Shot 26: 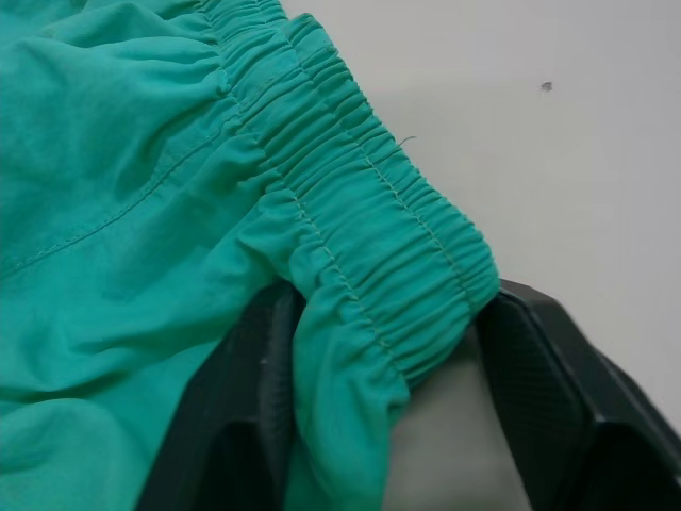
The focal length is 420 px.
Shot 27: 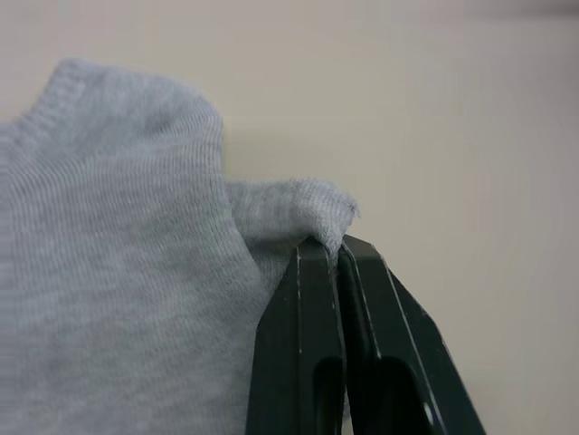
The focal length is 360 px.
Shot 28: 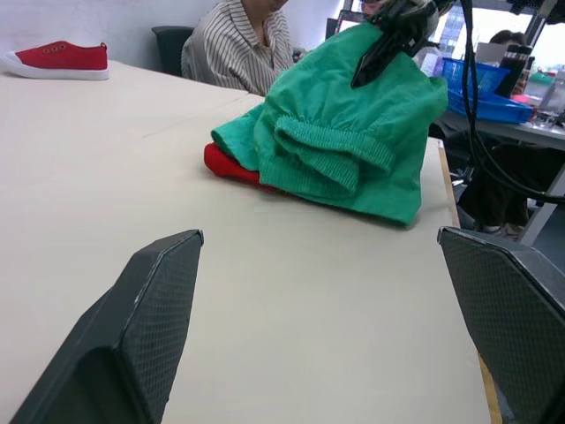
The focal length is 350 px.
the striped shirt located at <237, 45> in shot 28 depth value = 37.5 inches
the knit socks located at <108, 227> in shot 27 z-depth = 3.8 inches
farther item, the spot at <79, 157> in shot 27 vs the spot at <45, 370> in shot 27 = The spot at <79, 157> in shot 27
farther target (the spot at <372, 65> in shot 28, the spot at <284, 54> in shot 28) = The spot at <284, 54> in shot 28
